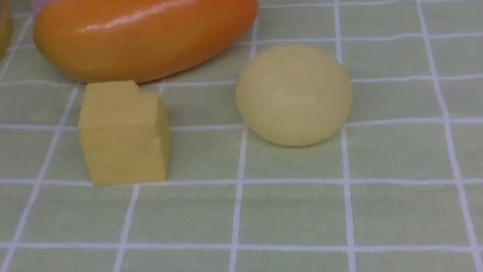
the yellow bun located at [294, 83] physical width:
54 millimeters
